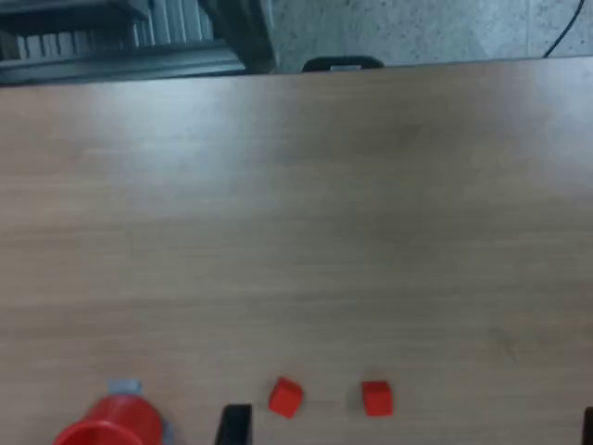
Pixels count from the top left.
How far into the scene is the small solid red cube located at (287, 393), counting from the camera (centimetres)? Format: JSON
Answer:
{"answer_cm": 54.6}
Is the width of the small solid red cube located at (287, 393) above 6 cm? Format: JSON
Answer:
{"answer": false}
